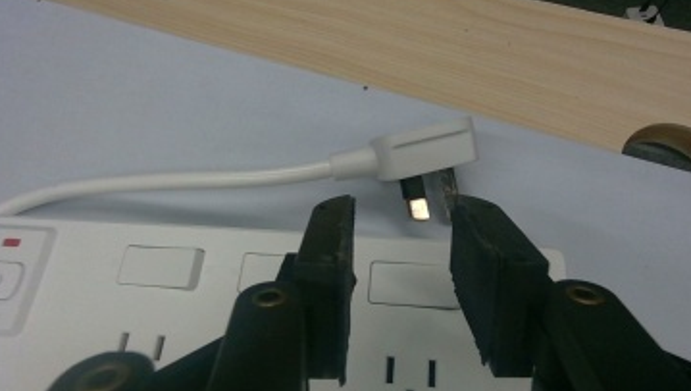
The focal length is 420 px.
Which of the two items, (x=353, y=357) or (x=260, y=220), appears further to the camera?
(x=260, y=220)

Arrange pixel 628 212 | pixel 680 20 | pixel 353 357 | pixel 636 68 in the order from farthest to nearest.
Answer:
pixel 680 20, pixel 636 68, pixel 628 212, pixel 353 357

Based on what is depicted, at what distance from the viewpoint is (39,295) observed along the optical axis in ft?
0.488

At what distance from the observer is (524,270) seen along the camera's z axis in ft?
0.232

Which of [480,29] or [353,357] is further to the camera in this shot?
[480,29]

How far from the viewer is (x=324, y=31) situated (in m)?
0.241

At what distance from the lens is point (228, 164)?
19.0 cm

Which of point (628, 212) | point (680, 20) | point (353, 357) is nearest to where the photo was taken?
point (353, 357)

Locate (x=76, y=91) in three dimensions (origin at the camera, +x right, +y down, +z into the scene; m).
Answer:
(-0.135, -0.052, 0.217)

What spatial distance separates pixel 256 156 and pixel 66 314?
0.302 feet

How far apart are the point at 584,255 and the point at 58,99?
252 mm

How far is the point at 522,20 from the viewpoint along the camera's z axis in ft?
0.743

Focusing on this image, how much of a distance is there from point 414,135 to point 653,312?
106 millimetres

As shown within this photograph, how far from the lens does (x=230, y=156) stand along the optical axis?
192 millimetres

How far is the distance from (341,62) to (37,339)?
0.594ft

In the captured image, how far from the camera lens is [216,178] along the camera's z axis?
0.517 feet

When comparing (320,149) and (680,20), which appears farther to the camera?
(680,20)

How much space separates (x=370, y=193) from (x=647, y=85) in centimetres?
15.3

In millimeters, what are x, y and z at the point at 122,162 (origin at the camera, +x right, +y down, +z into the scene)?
(-103, -15, 198)

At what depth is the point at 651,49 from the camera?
210 millimetres

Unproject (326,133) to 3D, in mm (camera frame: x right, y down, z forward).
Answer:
(-8, -28, 190)

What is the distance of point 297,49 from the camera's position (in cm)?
23.8

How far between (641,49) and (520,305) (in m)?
0.209
